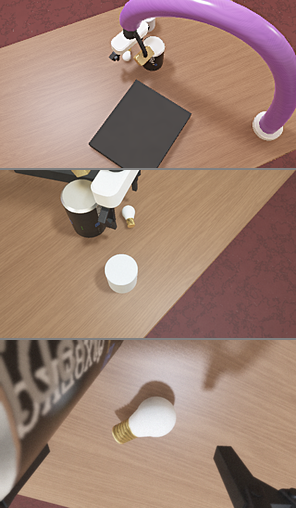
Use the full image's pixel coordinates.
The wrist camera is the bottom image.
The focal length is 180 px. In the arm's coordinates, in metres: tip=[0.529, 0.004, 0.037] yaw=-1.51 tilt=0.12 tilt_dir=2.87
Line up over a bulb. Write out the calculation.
Bulb: at (147, 421)
Where the gripper would land: (137, 419)
Gap right in the image ≈ 0.008 m
Gap up in the image ≈ 0.004 m
Image right, in the arm's axes = (cos(yaw), sin(yaw)) = (cos(-1.51), sin(-1.51)) = (0.061, -0.998)
Image up, in the arm's axes = (-sin(yaw), cos(yaw)) = (0.998, 0.061)
Move = gap right · image right + gap up · image up = 0.008 · (0.061, -0.998) + 0.004 · (0.998, 0.061) = (0.004, -0.008) m
Goal = tip + move = (0.529, 0.004) + (0.004, -0.008) = (0.533, -0.004) m
Length of the move = √(0.004² + (-0.008)²) = 0.009 m
Lined up to begin with (within 0.02 m)? 0.009 < 0.02, so yes
